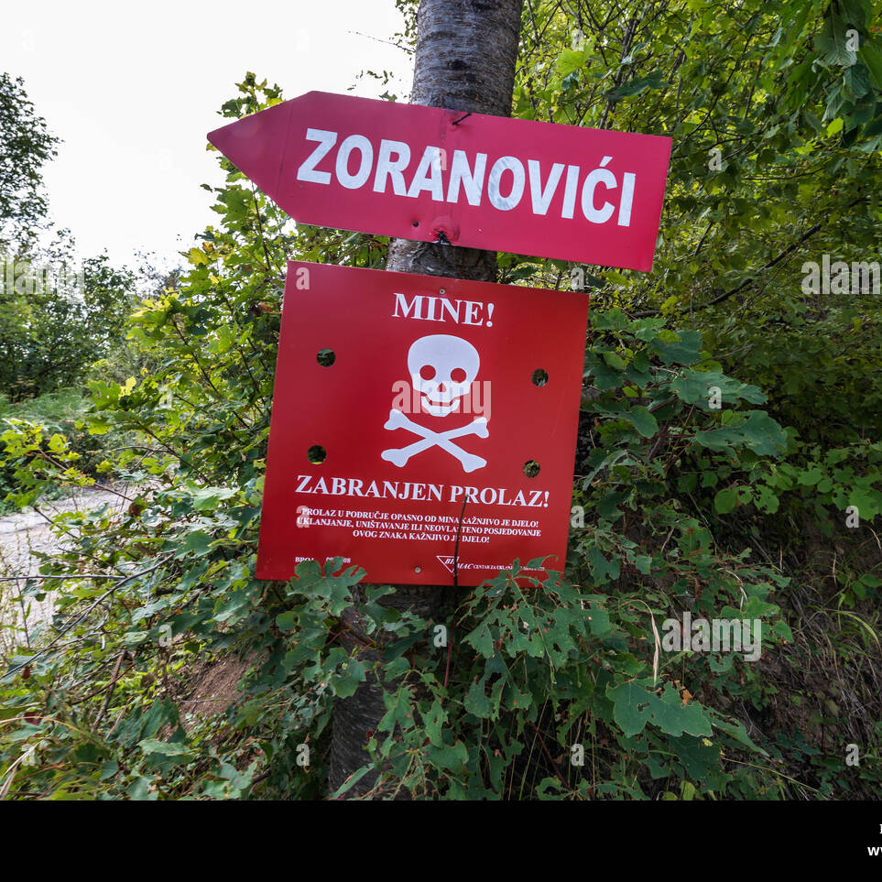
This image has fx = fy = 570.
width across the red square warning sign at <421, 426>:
45.1 centimeters
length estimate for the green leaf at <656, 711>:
11.4 centimeters
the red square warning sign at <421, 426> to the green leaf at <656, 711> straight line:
41.9 centimeters
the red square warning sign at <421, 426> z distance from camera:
73.3 centimeters
